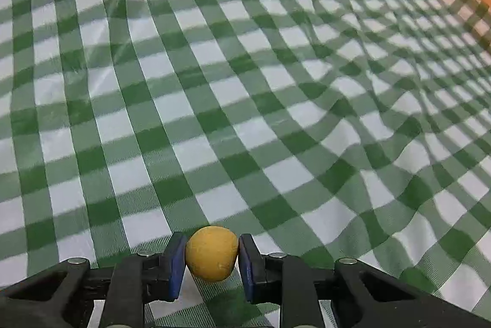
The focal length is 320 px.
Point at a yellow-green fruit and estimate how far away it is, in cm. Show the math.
Position in the image: (212, 246)
Edges: (186, 246), (235, 260)
Apparent size = sqrt((235 - 186)^2 + (260 - 246)^2) = 51 px
Real size: about 2.1 cm
Distance from the camera = focal length * real size / apparent size = 320 * 2.1 / 51 = 13.2 cm
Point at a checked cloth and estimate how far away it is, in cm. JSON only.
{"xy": [106, 68], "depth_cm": 31.7}
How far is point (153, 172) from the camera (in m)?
0.269
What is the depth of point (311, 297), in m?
0.072
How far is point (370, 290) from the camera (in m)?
0.077
